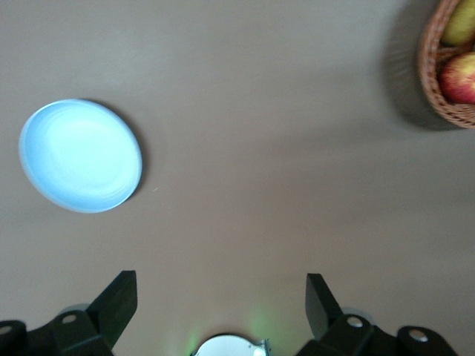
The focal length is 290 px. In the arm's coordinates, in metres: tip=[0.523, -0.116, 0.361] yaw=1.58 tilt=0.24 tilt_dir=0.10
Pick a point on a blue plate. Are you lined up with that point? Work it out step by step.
Blue plate: at (79, 156)
Spot straight below the gripper: (228, 148)
Offset right in the picture ~ -0.264 m
Offset up in the picture ~ -0.004 m
Picture right, in the arm's axes = (cos(yaw), sin(yaw)) = (cos(1.58), sin(1.58)) = (-0.009, 1.000)
Picture up, in the arm's axes = (-sin(yaw), cos(yaw)) = (-1.000, -0.009)
Move = offset right * picture right + offset up * picture up = -0.264 * (-0.009, 1.000) + (-0.004) * (-1.000, -0.009) = (0.006, -0.264) m
Goal = tip + move = (0.523, -0.116) + (0.006, -0.264) = (0.529, -0.380) m
Distance to move = sqrt(0.006**2 + (-0.264)**2) = 0.264 m
Lined up (within 0.02 m)? 0.264 >= 0.02, so no
